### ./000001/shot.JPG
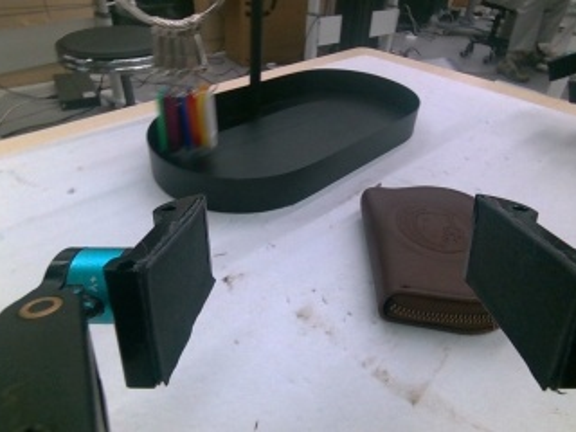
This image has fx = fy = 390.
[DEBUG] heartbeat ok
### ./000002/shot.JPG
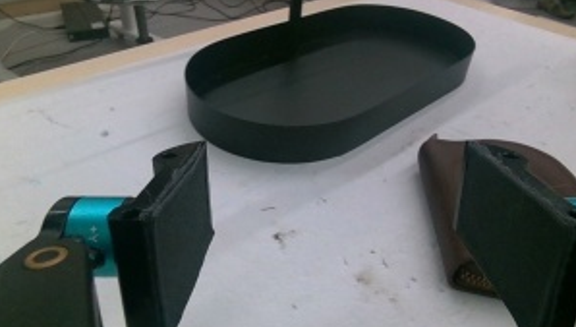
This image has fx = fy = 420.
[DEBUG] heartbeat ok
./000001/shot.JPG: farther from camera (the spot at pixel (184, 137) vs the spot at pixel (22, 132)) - The spot at pixel (22, 132).
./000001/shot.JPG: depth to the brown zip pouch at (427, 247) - 8.8 inches.
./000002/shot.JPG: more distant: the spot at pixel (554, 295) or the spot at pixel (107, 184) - The spot at pixel (107, 184).
